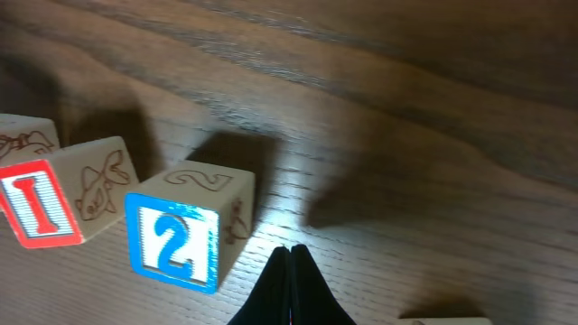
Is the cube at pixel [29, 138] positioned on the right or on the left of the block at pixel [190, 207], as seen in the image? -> Left
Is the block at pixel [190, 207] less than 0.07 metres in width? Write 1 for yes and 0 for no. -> 1
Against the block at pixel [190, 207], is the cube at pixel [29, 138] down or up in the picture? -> Up
